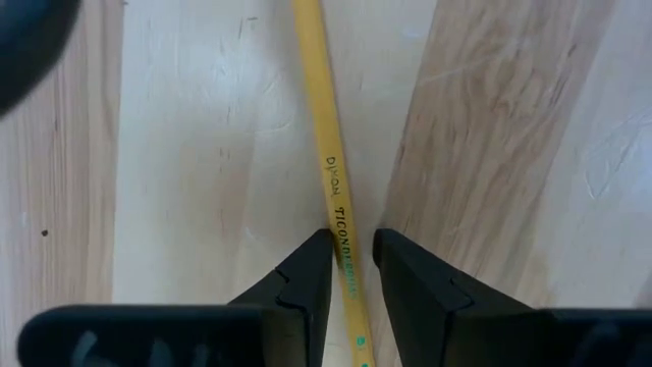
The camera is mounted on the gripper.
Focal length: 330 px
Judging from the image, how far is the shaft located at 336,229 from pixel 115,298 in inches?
3.2 in.

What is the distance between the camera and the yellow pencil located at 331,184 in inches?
3.6 in.

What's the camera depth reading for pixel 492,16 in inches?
3.2 in.

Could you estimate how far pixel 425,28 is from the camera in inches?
3.2 in.

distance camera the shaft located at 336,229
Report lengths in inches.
3.8 in.

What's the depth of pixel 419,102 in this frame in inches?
3.4 in.

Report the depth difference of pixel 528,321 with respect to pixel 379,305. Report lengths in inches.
-2.7 in.

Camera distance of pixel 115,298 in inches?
4.4 in.

